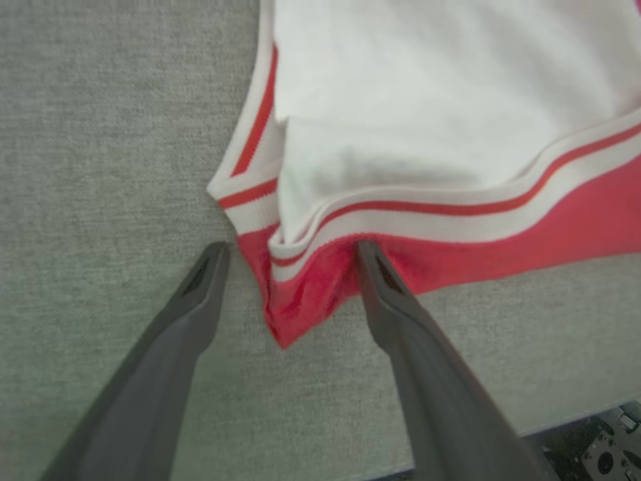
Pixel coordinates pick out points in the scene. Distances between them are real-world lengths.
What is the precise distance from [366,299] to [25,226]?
97 millimetres

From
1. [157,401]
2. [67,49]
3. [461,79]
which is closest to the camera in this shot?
[157,401]

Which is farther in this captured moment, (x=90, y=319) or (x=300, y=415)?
(x=300, y=415)

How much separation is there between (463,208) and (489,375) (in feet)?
0.219

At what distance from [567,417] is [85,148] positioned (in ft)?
0.676

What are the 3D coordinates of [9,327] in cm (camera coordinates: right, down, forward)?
(-8.8, 2.5, 8.1)

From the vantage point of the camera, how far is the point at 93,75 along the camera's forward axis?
0.083 m

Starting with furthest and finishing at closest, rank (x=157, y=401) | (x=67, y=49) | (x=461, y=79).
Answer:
(x=461, y=79), (x=67, y=49), (x=157, y=401)

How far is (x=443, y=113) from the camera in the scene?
0.107 metres

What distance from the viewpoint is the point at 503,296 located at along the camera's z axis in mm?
128

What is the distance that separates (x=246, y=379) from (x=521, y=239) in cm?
10.1

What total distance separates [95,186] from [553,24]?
156 millimetres

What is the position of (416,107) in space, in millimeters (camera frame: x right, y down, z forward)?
(30, -42, 105)

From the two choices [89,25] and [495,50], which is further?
[495,50]

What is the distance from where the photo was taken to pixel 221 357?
100 mm

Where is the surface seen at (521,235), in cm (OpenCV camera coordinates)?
(6.6, -0.2, 11.5)

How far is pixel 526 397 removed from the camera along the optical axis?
13.7 cm

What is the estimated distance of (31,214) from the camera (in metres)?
0.080

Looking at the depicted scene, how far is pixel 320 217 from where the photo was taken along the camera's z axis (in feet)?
0.309

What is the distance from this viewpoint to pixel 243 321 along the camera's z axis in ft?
0.330

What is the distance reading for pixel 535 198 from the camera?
0.372 feet
